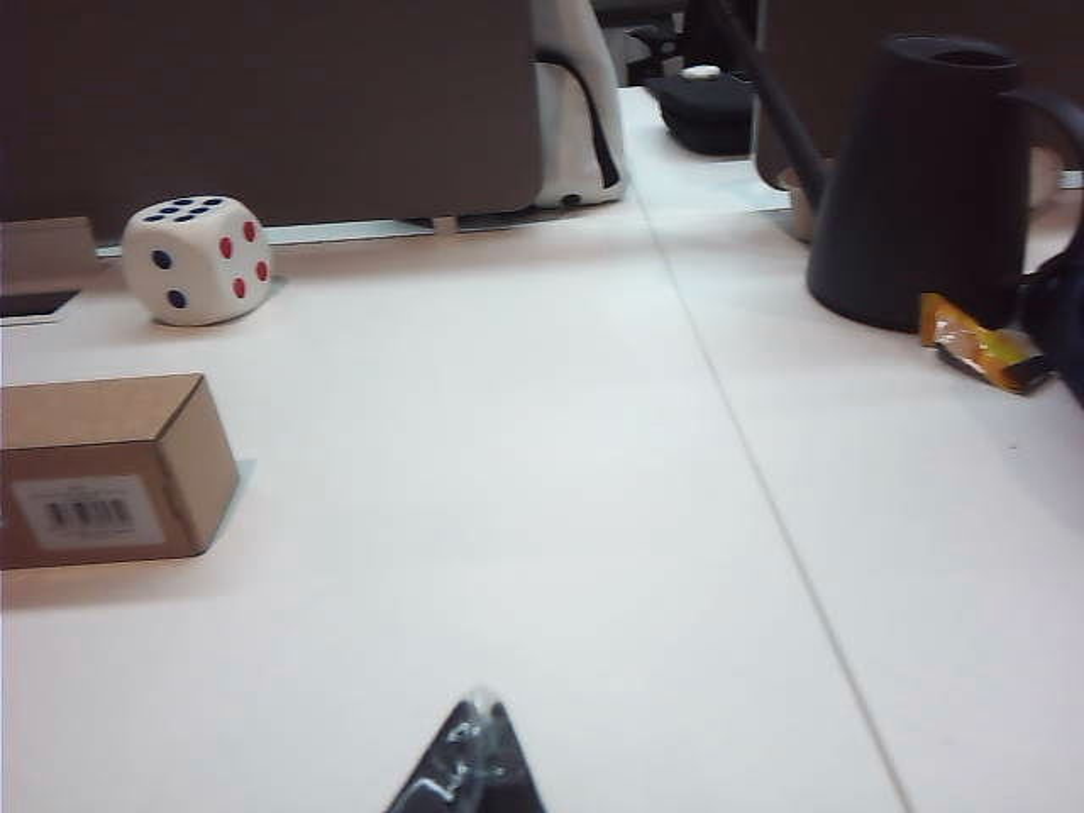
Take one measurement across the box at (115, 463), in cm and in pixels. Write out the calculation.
Actual size ≈ 9.0 cm
Edges: (110, 379), (121, 560)
Size in the image = sqrt((121 - 110)^2 + (560 - 379)^2) = 181 px
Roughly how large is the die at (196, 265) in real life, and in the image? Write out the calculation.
Actual size ≈ 10.2 cm
Edges: (196, 197), (196, 324)
Size in the image = 324 - 197 = 127 px
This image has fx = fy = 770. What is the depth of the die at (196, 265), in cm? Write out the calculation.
Depth = focal length * actual size / size in the image = 770 * 10.2 / 127 = 61.8 cm
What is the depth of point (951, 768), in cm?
25.3
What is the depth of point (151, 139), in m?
0.689
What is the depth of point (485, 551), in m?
0.358
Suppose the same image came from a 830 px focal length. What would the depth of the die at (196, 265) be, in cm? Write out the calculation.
Depth = focal length * actual size / size in the image = 830 * 10.2 / 127 = 66.7 cm
